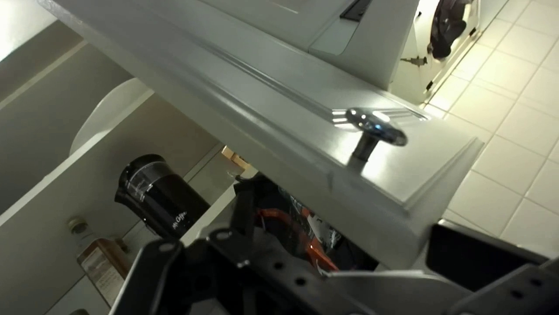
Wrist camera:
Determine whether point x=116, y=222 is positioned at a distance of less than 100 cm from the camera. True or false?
True
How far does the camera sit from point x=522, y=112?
73.4 cm
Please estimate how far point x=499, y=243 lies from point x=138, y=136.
63.2 cm
